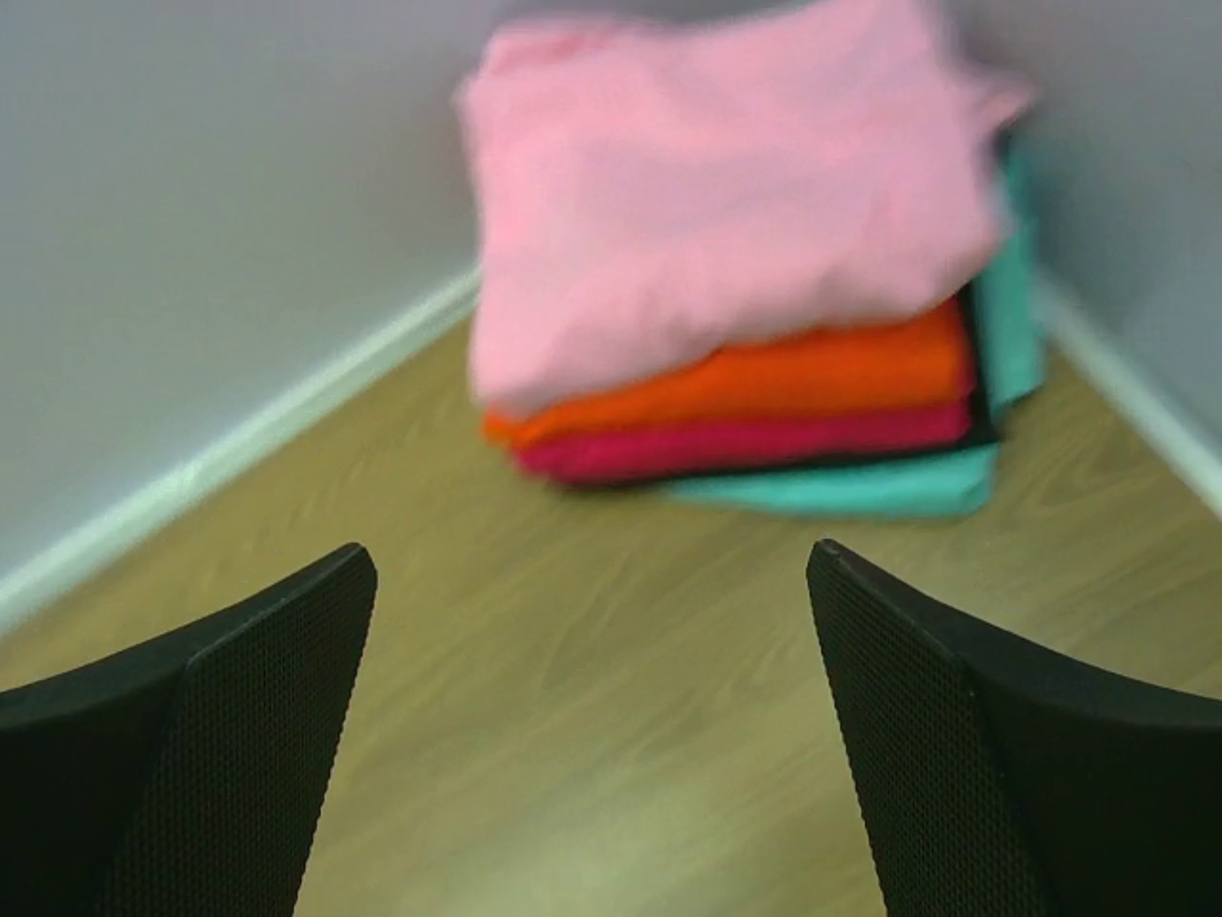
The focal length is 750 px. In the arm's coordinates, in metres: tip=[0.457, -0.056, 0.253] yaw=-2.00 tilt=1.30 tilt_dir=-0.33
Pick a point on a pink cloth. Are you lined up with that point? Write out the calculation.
Pink cloth: pixel (694, 190)
Going straight down, the gripper lands at: (776, 693)
Error right in the image ≈ 0.005 m, ignoring height (the point only appears left of the landing spot because of the viewpoint)
Error up in the image ≈ 0.193 m
Image right, in the arm's axes = (cos(yaw), sin(yaw)) = (cos(-2.00), sin(-2.00)) = (-0.416, -0.909)
Image up, in the arm's axes = (-sin(yaw), cos(yaw)) = (0.909, -0.416)
Move = error right × image right + error up × image up = 0.005 × (-0.416, -0.909) + 0.193 × (0.909, -0.416) = (0.173, -0.085) m
New position = tip + move = (0.457, -0.056) + (0.173, -0.085) = (0.630, -0.141) m
Length of the move = √(0.173² + (-0.085)²) = 0.193 m
Lined up (within 0.02 m)? 0.193 ≥ 0.02, so no
